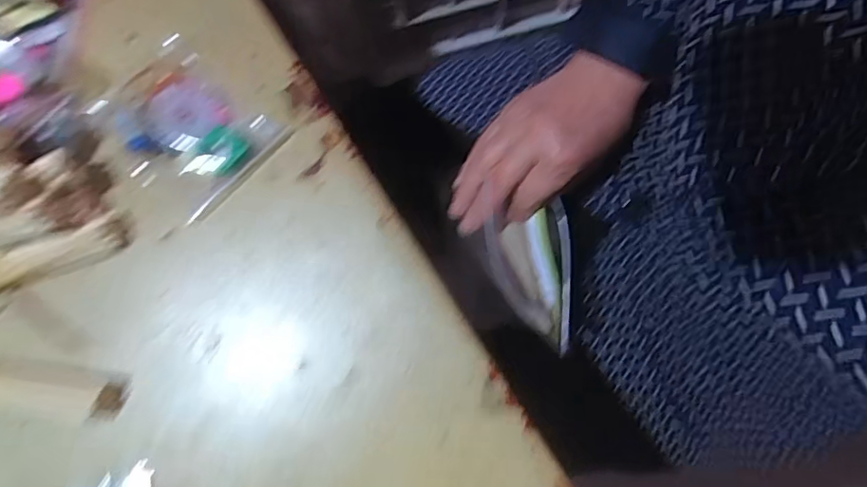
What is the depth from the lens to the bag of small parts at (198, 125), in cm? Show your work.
Opposite edges: (131, 220), (287, 125)
Real size across the line of sight: about 11.3 cm
Size in the image = sqrt((287 - 131)^2 + (220 - 125)^2) = 183 px
Focal length: about 560 px
Depth = focal length * real size / size in the image = 560 * 11.3 / 183 = 34.6 cm
